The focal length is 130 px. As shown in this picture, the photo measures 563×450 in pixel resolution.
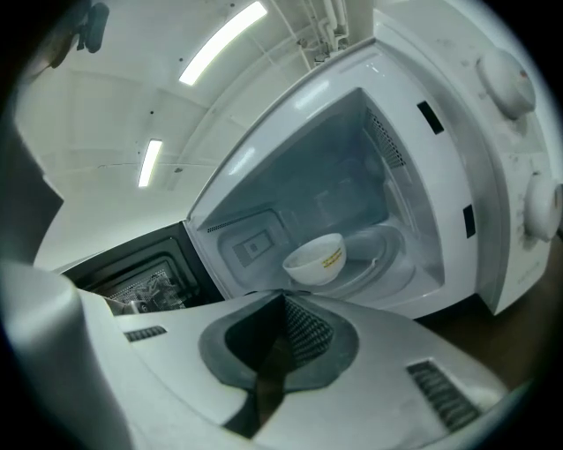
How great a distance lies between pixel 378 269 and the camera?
144mm

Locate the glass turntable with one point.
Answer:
(379, 251)

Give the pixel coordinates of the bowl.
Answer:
[315,258]

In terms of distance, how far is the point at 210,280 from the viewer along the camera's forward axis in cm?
20.8

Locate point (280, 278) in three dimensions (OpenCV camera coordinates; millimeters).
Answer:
(-3, 122, 290)

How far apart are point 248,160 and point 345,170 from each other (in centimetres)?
27.8

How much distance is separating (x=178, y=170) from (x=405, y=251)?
4.183m

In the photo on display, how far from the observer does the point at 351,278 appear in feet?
0.523

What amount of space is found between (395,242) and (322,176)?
0.794 feet

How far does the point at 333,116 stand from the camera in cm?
8.6

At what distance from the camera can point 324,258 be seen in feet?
0.486

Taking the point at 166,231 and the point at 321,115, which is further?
the point at 166,231

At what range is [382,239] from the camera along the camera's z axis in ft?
0.636

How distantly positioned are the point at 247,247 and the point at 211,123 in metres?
3.283

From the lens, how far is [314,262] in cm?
14.8

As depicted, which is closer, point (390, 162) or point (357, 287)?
point (390, 162)

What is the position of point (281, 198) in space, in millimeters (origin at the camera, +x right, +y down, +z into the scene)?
(1, -80, 402)

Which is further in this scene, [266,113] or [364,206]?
[364,206]

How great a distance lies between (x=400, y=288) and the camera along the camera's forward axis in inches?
3.90
